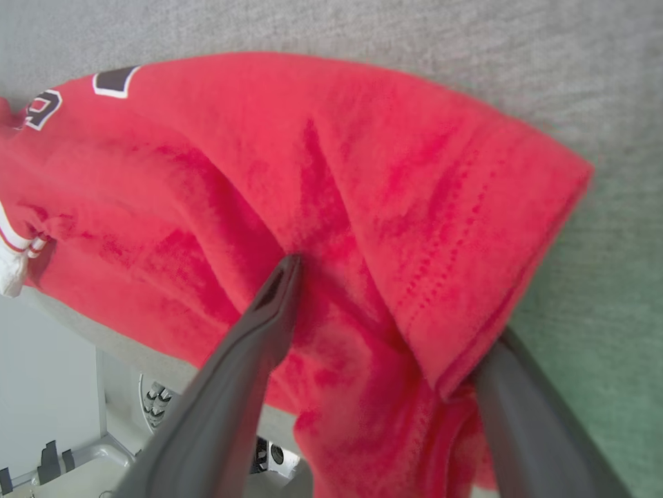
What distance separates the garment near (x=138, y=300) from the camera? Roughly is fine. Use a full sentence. The estimated depth of the garment near (x=138, y=300) from the camera is 18 centimetres.
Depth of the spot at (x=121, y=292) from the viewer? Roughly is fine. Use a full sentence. The camera sees the spot at (x=121, y=292) at a depth of 19 centimetres.
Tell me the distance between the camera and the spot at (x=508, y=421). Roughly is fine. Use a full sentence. Seen from the camera, the spot at (x=508, y=421) lies at a depth of 6 centimetres.
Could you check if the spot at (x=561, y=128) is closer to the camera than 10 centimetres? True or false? true
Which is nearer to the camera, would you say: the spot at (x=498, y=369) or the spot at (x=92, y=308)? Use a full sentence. In the comparison between the spot at (x=498, y=369) and the spot at (x=92, y=308), the closer to the camera is the spot at (x=498, y=369).
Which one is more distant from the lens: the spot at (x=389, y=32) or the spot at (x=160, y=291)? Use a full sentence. Between the spot at (x=389, y=32) and the spot at (x=160, y=291), the more distant from the lens is the spot at (x=160, y=291).
